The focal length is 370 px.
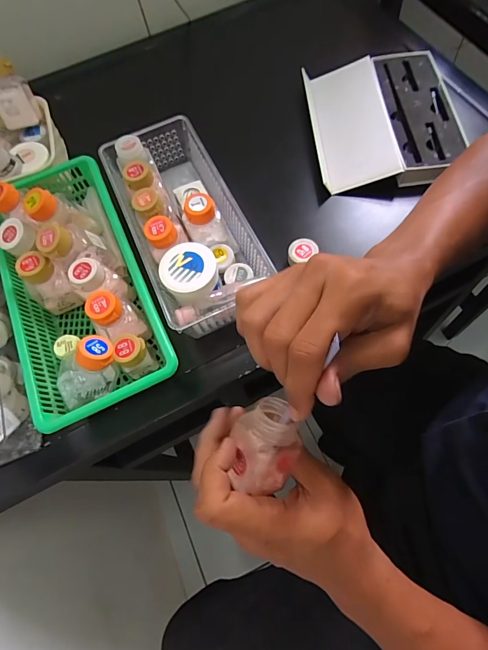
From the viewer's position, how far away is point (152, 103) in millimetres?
670

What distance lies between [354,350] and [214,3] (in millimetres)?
863

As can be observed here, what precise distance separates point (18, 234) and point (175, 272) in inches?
6.61

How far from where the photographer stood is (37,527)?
54.2 centimetres

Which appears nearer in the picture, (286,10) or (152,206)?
(152,206)

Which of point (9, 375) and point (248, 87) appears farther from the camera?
point (248, 87)

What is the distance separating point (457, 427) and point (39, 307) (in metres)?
0.436

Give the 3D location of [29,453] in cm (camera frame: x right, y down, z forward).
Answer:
(-20.7, 12.4, 36.9)

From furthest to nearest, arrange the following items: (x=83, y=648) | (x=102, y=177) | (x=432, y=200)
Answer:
(x=83, y=648) → (x=102, y=177) → (x=432, y=200)

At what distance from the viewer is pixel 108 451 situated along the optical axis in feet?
1.298

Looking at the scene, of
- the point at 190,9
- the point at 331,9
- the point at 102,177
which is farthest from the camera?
the point at 190,9

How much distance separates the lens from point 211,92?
66.0 centimetres

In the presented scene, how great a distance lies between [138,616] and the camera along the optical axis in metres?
0.673

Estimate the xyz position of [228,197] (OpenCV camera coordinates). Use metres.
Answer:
(-0.015, -0.138, 0.400)

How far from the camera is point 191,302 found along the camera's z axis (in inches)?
14.43

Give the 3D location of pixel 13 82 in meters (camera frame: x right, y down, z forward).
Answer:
(-0.273, -0.290, 0.459)

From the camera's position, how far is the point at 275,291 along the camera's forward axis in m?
0.248

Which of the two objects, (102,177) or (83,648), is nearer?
(102,177)

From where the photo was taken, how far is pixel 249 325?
236mm

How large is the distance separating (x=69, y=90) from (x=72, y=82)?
0.49 inches

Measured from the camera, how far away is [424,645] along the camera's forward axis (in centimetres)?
23.8

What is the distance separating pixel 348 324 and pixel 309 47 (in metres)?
0.636

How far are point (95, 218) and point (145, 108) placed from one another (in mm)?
359
